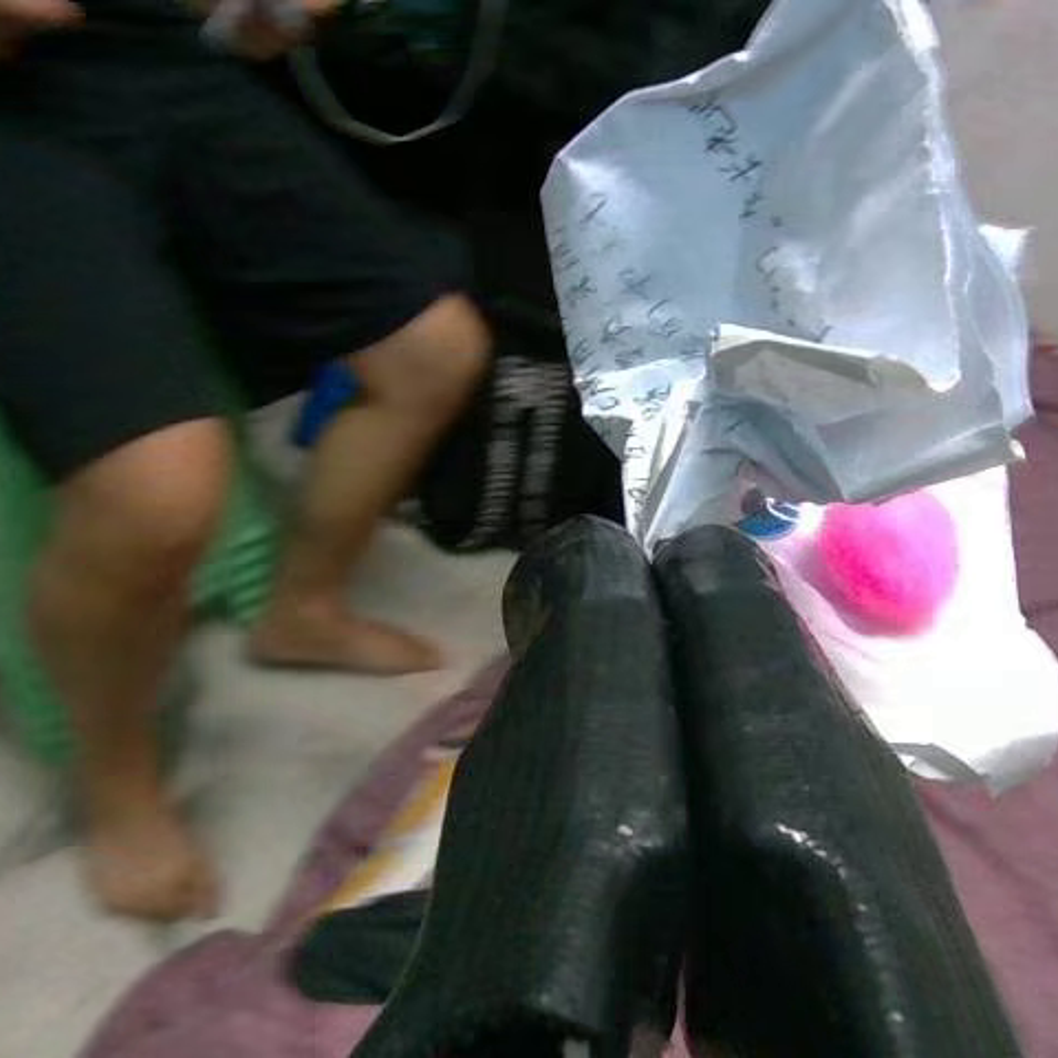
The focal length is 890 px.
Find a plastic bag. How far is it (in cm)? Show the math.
Position in the image: (792, 307)
Opposite edges: (565, 320), (971, 210)
Apparent size = sqrt((971 - 565)^2 + (320 - 210)^2) = 421 px
True size: about 6.0 cm
Distance = focal length * true size / apparent size = 890 * 6.0 / 421 = 12.7 cm
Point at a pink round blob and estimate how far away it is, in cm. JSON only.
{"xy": [880, 560], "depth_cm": 12.4}
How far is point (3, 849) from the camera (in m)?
0.893
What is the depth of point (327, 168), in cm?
84.2
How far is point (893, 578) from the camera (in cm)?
12.5
